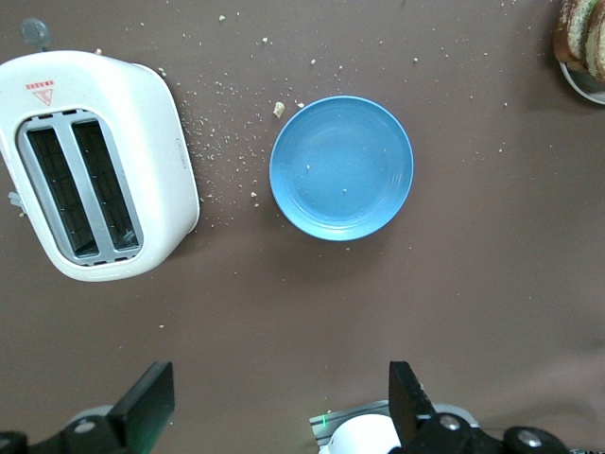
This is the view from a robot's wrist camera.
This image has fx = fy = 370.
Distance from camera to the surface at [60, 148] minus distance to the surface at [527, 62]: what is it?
roughly -13.0cm
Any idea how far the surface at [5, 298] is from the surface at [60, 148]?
roughly 33.1cm
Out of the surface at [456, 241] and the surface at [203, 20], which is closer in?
the surface at [203, 20]
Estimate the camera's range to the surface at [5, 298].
roughly 54.6cm
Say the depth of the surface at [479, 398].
roughly 67.1cm
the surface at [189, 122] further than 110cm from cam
nope
